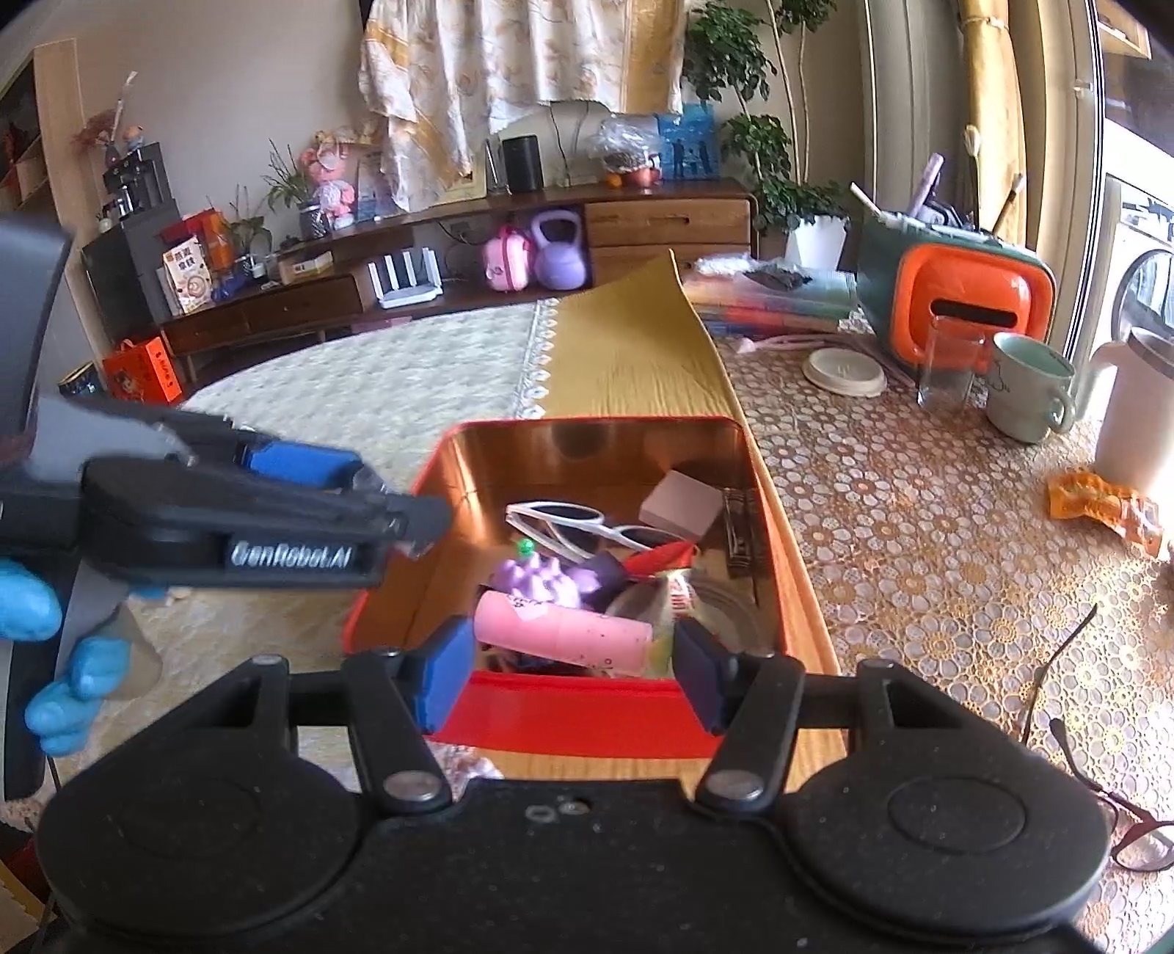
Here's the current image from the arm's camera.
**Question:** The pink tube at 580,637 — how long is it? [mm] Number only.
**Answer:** 47

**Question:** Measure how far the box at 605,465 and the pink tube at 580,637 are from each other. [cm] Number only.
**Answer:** 21.8

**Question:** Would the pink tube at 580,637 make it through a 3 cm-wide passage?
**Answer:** Yes.

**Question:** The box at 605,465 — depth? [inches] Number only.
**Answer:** 13.7

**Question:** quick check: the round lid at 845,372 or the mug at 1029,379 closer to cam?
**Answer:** mug

